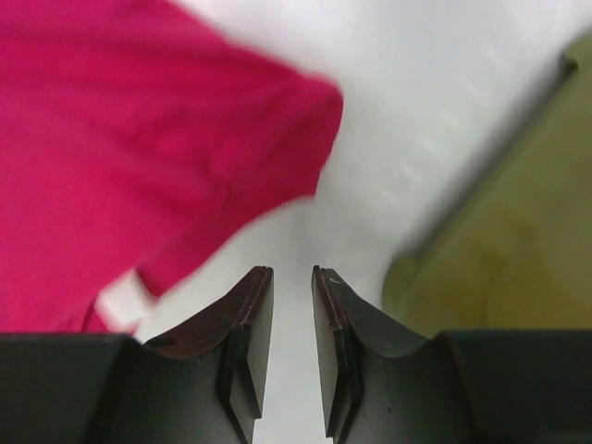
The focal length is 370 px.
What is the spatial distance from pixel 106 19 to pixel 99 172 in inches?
2.30

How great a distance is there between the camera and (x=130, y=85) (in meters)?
0.142

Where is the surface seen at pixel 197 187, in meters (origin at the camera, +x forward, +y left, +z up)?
(0.164, 0.043, 0.015)

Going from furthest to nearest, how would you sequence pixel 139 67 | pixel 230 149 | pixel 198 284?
1. pixel 198 284
2. pixel 230 149
3. pixel 139 67

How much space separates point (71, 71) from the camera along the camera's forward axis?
0.443 ft

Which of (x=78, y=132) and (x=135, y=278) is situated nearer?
(x=78, y=132)

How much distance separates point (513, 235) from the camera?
6.09 inches

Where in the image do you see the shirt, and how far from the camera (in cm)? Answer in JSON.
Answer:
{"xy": [140, 139], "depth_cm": 15.1}

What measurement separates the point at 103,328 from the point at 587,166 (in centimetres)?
22.7

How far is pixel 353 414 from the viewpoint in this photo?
0.068 m

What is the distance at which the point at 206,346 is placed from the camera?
0.216 ft

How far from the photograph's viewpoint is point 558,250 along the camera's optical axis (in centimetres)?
13.8

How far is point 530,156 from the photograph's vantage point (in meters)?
0.166

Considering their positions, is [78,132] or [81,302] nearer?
[78,132]

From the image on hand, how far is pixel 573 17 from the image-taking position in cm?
18.3

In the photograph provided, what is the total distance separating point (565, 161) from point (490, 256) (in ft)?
0.164

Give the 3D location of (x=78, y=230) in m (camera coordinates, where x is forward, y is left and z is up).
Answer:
(0.160, 0.095, -0.004)

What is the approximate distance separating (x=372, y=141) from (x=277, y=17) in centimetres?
7.3
